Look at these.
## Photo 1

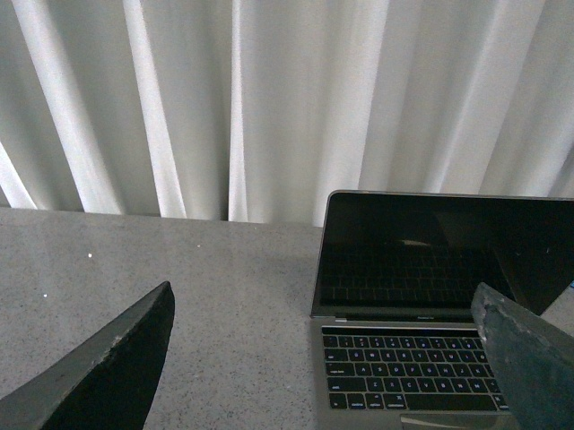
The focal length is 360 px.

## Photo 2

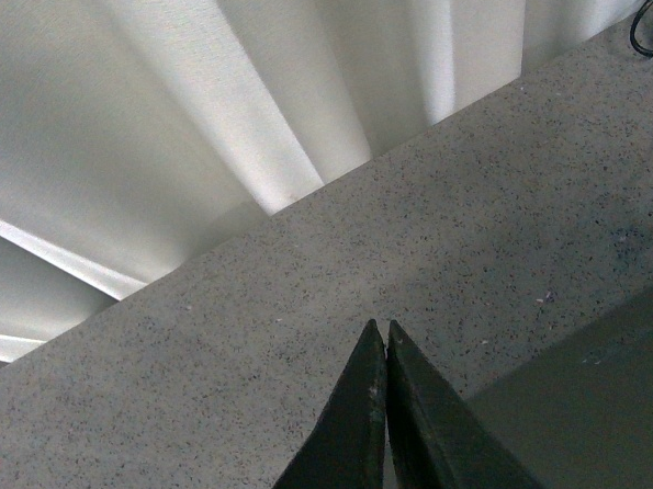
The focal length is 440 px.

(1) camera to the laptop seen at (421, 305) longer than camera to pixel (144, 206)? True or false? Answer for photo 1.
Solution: False
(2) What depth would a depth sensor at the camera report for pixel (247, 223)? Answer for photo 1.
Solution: 658 mm
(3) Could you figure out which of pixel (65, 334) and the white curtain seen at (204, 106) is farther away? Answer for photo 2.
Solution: Pixel (65, 334)
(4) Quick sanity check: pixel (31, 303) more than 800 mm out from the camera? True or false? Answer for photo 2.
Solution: False
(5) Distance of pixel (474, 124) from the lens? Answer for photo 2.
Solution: 393 mm
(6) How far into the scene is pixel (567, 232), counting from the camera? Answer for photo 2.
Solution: 318 mm
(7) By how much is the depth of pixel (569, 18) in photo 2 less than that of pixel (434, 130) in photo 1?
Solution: 186 mm
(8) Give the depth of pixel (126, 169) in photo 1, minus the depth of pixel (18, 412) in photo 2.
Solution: 248 mm
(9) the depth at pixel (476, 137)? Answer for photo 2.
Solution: 385 mm
